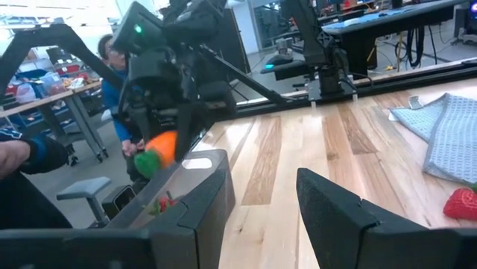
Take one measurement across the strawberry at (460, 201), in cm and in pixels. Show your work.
True size: about 3.0 cm
Opposite edges: (460, 188), (460, 218)
Size in the image = 218 - 188 = 30 px
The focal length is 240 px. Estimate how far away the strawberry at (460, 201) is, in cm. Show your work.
Distance from the camera = focal length * true size / size in the image = 240 * 3.0 / 30 = 24.0 cm
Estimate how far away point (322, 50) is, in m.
0.594
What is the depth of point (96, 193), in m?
0.808
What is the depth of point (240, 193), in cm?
39.5
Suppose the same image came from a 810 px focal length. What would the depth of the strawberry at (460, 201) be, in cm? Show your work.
Distance from the camera = focal length * true size / size in the image = 810 * 3.0 / 30 = 81.0 cm
